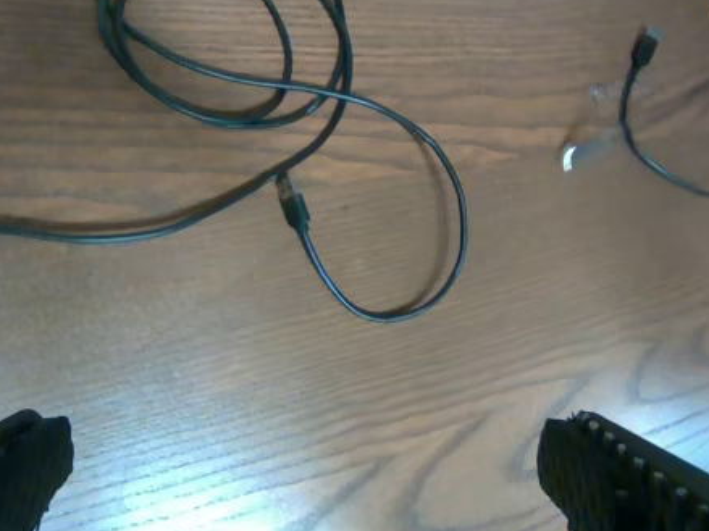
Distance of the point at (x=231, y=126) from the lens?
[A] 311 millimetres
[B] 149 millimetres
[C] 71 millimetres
A
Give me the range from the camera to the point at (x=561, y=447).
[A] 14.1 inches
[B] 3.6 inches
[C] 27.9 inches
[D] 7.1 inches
B
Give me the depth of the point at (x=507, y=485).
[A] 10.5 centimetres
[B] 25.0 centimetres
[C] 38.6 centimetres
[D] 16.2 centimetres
C
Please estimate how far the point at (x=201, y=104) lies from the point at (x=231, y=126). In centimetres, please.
2.2 centimetres
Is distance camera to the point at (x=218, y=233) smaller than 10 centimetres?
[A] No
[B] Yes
A
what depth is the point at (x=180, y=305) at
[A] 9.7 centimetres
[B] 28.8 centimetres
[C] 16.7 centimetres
B
